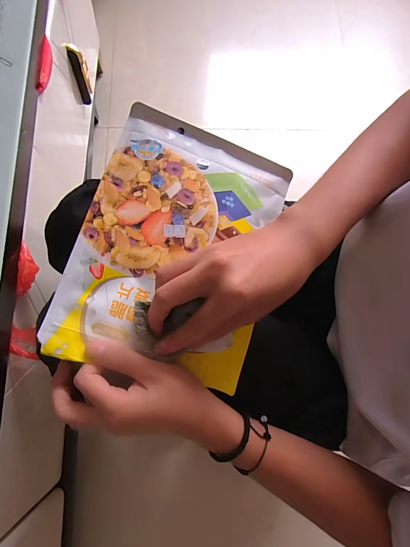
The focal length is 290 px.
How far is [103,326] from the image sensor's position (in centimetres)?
24.6

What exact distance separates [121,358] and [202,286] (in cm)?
9.3

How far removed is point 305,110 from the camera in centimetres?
146.2

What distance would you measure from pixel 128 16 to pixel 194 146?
1.21m

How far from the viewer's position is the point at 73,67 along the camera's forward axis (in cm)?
62.8

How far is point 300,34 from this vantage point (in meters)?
1.32

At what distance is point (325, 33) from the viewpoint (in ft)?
4.31

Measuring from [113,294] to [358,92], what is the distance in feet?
5.17

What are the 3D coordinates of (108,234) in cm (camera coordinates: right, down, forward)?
(-9.0, -3.4, 26.5)

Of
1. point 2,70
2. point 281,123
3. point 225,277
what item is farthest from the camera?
point 281,123

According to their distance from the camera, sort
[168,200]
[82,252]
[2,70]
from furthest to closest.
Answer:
[2,70], [168,200], [82,252]

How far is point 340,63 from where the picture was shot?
1370 millimetres

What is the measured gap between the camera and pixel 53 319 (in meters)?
0.24

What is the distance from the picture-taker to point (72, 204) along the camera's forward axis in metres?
0.30

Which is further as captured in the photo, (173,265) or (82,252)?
(82,252)

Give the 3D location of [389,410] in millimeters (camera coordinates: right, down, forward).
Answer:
(159, 121, 259)

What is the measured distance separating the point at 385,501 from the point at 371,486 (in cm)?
1.5

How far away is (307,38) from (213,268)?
58.51 inches

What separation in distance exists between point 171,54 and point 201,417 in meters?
1.43

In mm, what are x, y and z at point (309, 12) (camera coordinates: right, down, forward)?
(397, -1006, 1285)

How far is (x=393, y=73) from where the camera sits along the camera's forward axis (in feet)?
4.49

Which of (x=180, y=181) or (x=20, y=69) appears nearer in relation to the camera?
(x=180, y=181)

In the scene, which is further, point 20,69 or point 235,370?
point 20,69
